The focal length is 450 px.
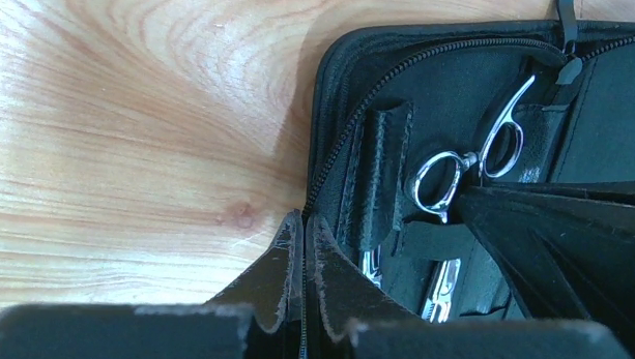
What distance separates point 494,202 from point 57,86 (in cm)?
14.5

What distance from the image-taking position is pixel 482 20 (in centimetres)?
16.1

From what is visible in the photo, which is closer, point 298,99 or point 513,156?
point 298,99

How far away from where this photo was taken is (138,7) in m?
0.110

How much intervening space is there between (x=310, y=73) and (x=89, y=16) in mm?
63

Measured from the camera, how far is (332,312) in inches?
2.89

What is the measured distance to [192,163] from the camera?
13.6 centimetres

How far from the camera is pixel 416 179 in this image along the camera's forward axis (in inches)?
6.60

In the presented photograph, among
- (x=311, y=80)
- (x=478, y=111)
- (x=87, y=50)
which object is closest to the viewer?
(x=87, y=50)

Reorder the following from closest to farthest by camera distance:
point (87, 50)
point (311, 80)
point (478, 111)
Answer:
point (87, 50) → point (311, 80) → point (478, 111)

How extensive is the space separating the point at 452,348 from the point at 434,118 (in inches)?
5.47

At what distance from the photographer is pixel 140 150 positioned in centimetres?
12.7

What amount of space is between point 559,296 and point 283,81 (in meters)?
0.115

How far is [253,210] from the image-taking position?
0.154 m

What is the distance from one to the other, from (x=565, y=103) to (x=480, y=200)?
0.062m

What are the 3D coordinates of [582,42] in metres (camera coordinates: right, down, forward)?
(0.107, -0.056, 0.181)

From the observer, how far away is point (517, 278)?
165 millimetres

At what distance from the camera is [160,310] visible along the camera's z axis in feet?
0.113

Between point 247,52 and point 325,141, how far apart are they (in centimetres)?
3.8

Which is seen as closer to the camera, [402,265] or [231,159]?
[231,159]

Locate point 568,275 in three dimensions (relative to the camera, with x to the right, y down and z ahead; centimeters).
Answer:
(8.0, 3.1, 14.5)

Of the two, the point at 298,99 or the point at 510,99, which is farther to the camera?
the point at 510,99

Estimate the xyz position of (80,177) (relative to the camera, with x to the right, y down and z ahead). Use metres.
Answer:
(-0.066, -0.001, 0.122)
